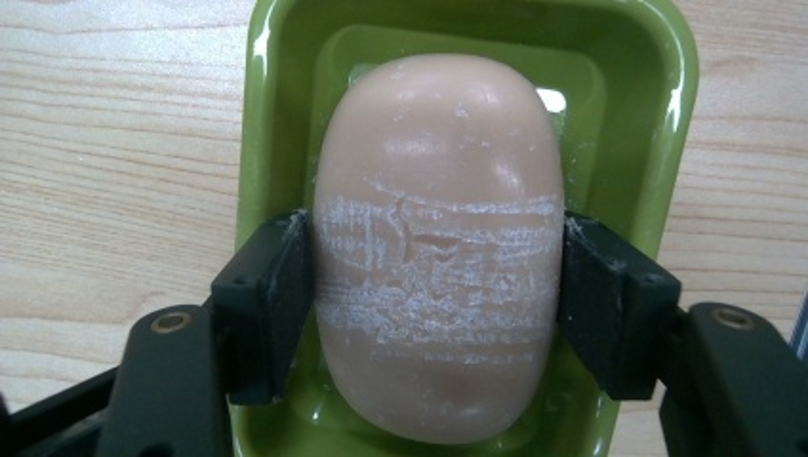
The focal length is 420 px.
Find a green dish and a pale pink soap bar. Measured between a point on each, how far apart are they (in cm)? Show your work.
Green dish: pixel (666, 94), depth: about 8.5 cm
Pale pink soap bar: pixel (439, 277), depth: about 7.7 cm
Offset in the image plane: about 6.0 cm
Depth offset = 8.5 - 7.7 = 0.8 cm
Straight-line distance = sqrt(offset in the image plane^2 + depth offset^2) = sqrt(6.0^2 + 0.8^2) = 6.1 cm
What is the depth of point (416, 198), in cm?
7.4
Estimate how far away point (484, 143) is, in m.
0.073
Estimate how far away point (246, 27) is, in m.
0.113
